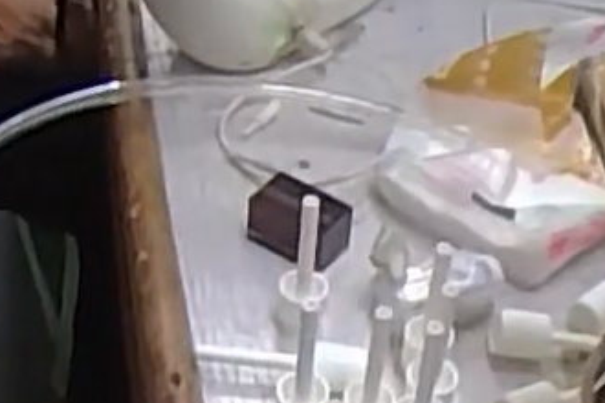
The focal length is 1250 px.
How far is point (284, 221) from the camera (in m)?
0.513
